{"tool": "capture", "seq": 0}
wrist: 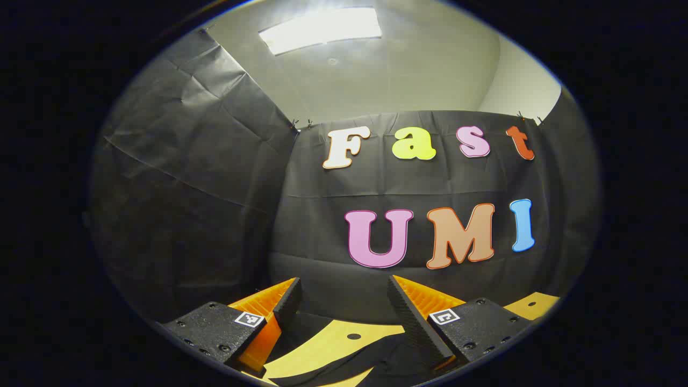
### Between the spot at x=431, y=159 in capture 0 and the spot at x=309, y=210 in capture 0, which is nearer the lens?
the spot at x=431, y=159 in capture 0

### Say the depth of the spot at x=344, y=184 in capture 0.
857 millimetres

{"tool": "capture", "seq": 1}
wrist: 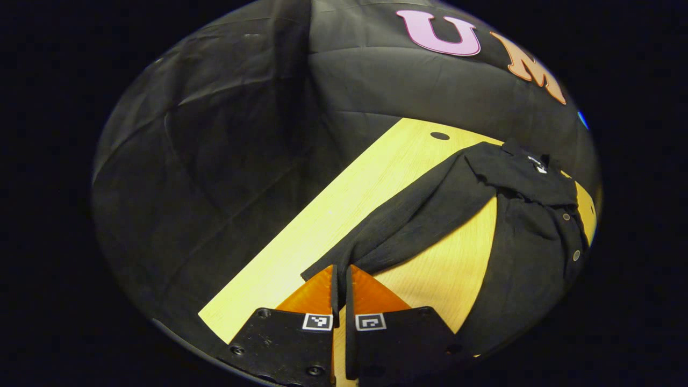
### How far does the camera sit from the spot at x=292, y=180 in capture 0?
995 millimetres

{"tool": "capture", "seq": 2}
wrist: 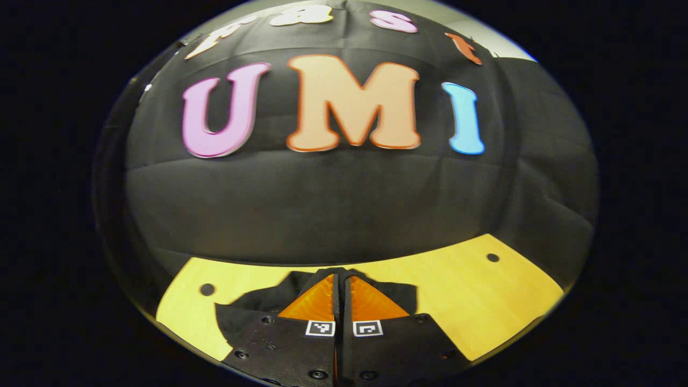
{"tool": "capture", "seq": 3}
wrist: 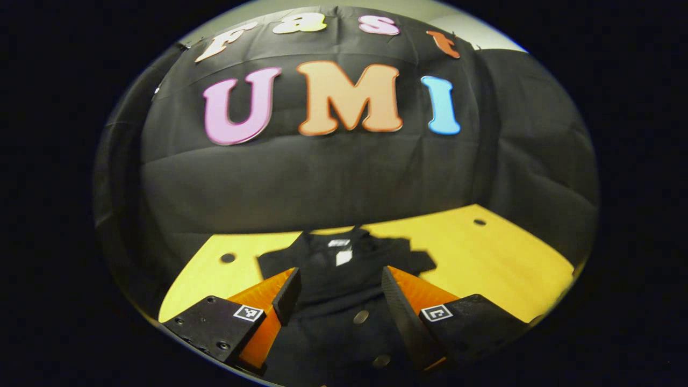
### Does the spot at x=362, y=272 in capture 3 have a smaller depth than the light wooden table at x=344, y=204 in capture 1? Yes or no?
no

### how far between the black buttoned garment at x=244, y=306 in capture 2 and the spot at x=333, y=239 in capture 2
314 millimetres

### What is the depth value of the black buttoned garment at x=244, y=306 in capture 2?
234 millimetres

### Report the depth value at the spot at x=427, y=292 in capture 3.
86 millimetres

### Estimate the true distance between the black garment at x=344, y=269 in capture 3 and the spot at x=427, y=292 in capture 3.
259 millimetres

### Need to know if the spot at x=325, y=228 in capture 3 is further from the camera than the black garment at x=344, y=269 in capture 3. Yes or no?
yes

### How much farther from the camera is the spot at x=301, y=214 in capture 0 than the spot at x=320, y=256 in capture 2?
395 millimetres

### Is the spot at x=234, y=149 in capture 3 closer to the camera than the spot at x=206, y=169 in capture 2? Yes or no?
no

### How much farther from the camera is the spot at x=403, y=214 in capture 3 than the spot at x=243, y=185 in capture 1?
247 millimetres

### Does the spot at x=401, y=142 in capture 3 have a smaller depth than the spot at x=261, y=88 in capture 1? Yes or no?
no

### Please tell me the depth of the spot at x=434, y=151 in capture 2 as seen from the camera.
437 millimetres

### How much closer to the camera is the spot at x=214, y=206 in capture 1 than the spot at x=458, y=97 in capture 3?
171 millimetres

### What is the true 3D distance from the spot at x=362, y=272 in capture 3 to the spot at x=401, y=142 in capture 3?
488 millimetres

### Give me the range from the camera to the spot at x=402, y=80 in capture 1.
441 millimetres

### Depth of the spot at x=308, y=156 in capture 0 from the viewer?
1028 millimetres

